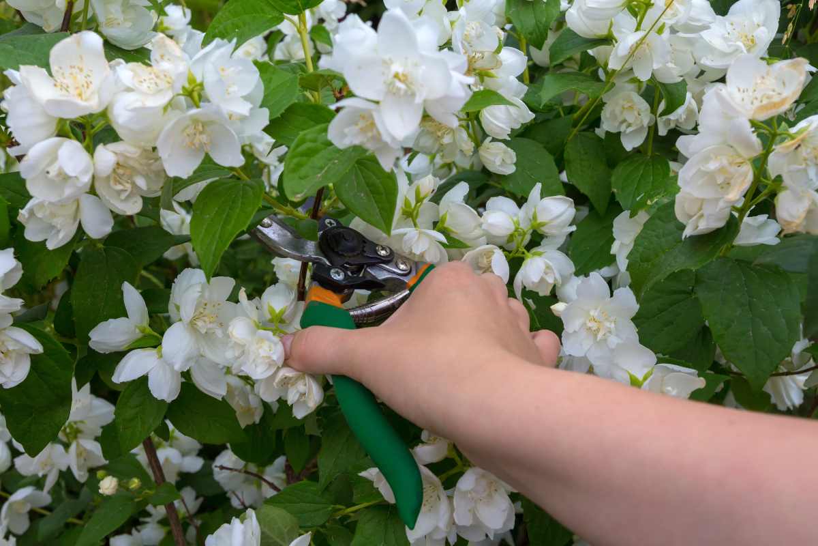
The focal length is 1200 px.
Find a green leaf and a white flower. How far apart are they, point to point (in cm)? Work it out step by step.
Green leaf: at (750, 313), depth ≈ 64.7 cm
White flower: at (198, 319), depth ≈ 67.9 cm
Gap in the image plane ≈ 30.3 cm
Depth gap = 67.9 - 64.7 = 3.2 cm
Straight-line distance = √(gap in the image plane² + depth gap²) = √(30.3² + 3.2²) = 30.5 cm
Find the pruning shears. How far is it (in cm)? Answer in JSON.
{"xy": [326, 308], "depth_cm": 65.1}
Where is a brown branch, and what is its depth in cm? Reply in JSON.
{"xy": [304, 265], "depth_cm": 70.3}
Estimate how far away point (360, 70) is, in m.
0.555
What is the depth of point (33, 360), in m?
0.685
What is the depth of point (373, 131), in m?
0.570
